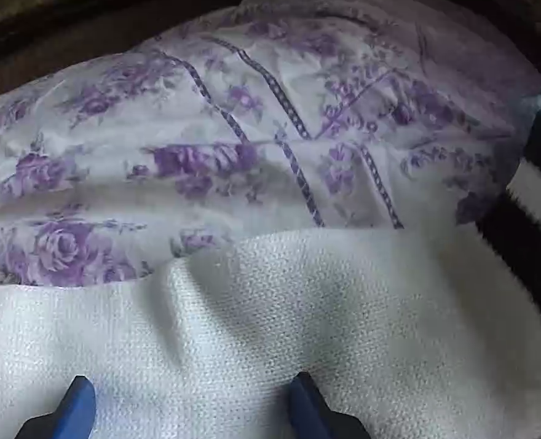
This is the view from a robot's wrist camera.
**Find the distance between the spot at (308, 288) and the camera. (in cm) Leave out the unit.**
11.9

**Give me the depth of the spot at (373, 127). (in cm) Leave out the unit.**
17.5

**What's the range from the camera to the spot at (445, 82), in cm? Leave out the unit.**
20.7

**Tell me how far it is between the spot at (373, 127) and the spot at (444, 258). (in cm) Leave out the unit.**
7.1

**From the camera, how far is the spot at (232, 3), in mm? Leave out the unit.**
462

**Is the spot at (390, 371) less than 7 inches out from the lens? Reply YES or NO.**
YES

